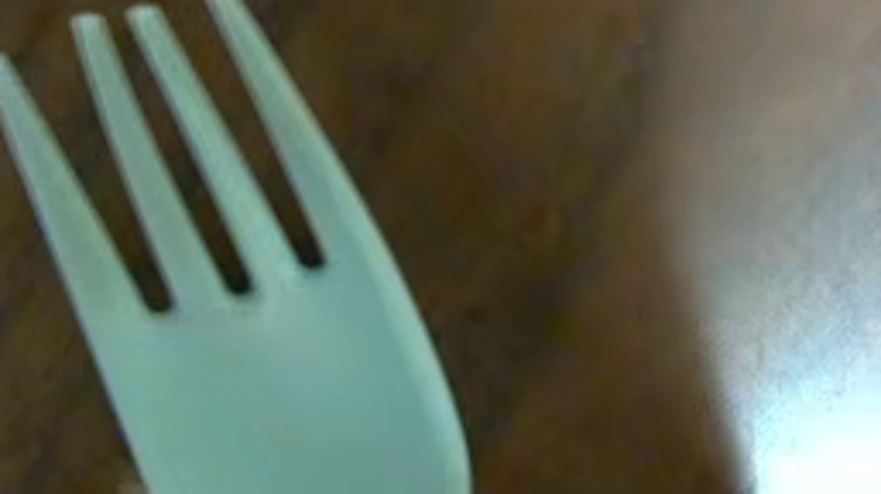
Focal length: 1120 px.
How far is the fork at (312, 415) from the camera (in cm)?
8.9
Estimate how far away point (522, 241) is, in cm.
8.8
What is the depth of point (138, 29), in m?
0.084
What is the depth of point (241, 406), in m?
0.087
